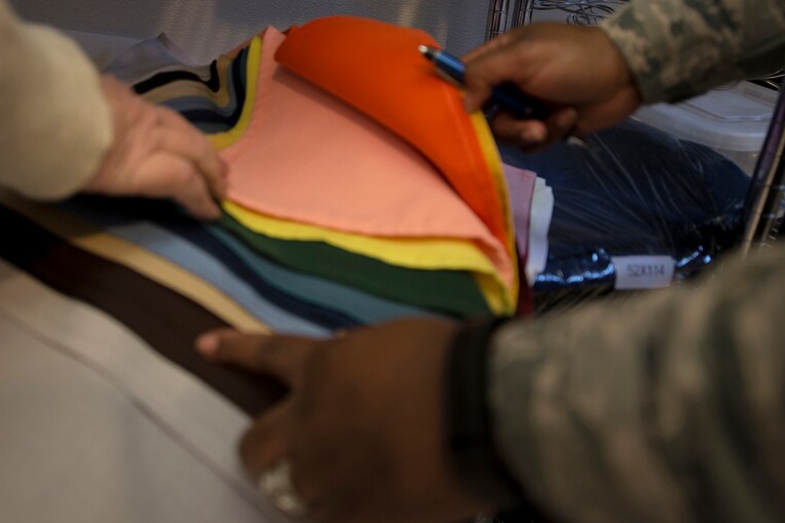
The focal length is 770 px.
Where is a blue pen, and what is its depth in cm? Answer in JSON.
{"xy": [499, 90], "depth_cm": 71.4}
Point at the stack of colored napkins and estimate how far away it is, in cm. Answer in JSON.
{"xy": [333, 180], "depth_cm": 64.6}
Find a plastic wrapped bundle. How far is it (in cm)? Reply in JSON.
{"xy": [634, 210], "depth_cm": 85.3}
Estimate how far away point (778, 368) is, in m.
0.327
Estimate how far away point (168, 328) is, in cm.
50.5
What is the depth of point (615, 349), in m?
0.372
